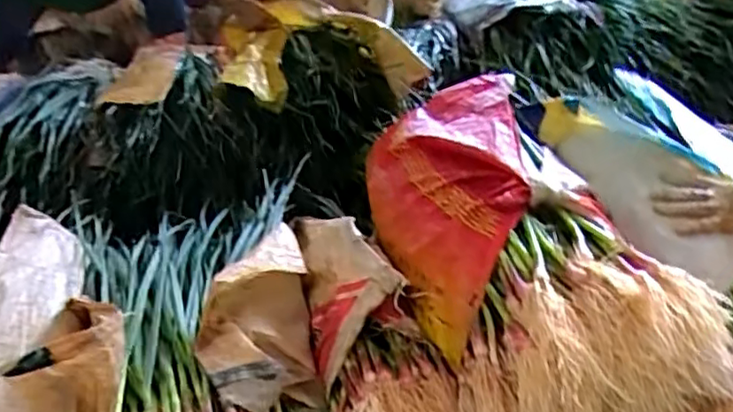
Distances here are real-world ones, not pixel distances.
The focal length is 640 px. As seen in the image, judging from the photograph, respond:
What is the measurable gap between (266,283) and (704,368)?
1.668 feet

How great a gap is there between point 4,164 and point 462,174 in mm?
870

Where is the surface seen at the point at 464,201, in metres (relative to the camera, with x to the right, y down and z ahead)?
(0.122, -0.006, 0.803)

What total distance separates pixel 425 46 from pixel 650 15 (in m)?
0.558

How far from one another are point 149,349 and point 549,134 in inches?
27.45

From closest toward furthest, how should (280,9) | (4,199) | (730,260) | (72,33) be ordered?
(730,260) < (4,199) < (280,9) < (72,33)

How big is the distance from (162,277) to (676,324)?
66.2cm

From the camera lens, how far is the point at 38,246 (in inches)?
35.91

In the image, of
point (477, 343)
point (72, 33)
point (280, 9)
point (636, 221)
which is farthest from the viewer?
point (72, 33)

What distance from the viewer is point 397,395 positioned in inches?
28.21

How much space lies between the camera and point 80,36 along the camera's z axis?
7.220 ft

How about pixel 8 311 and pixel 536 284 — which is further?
pixel 8 311

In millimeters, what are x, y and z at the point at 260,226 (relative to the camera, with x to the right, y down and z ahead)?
(-165, 32, 1002)

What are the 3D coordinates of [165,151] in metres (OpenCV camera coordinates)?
(-0.391, -0.106, 1.255)

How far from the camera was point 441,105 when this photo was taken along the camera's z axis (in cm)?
105.0

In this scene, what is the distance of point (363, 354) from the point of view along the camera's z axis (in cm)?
78.8

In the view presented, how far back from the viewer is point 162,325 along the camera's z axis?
820mm

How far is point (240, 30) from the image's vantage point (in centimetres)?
166.5

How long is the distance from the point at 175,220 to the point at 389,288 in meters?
0.486

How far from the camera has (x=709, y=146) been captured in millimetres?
1092

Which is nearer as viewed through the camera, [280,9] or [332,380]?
[332,380]

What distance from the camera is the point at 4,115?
4.265 feet
